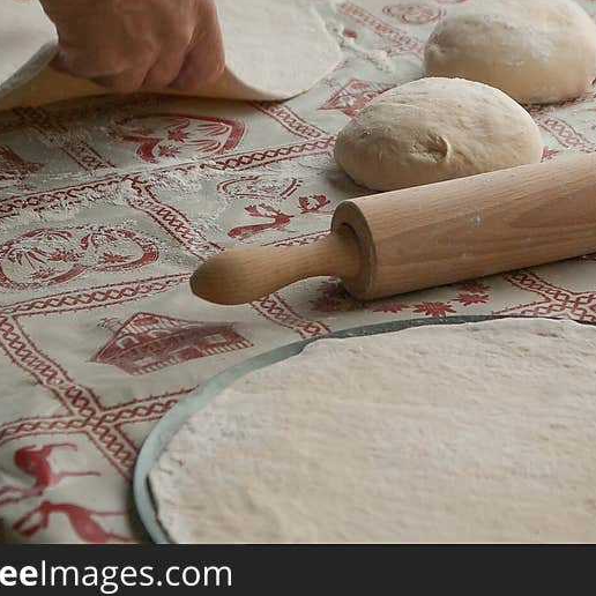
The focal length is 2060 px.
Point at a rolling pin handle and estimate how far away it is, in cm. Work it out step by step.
Pixel: (274, 268)
Edges: (190, 287), (358, 250)
Span in pixels = √((358 − 190)² + (287 − 250)²) = 172 px
Real span ≈ 8.5 cm
Depth = focal length × real span / span in pixels = 2060 × 8.5 / 172 = 101.8 cm
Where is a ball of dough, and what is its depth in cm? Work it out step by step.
Pixel: (436, 135)
Edges: (334, 147), (535, 124)
Span in pixels = √((535 − 334)² + (147 − 124)²) = 202 px
Real span ≈ 11.5 cm
Depth = focal length × real span / span in pixels = 2060 × 11.5 / 202 = 117.3 cm
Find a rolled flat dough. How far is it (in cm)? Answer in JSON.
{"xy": [491, 448], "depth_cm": 90.0}
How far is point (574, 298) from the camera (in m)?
1.049
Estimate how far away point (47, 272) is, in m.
1.087
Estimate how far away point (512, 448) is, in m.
0.900
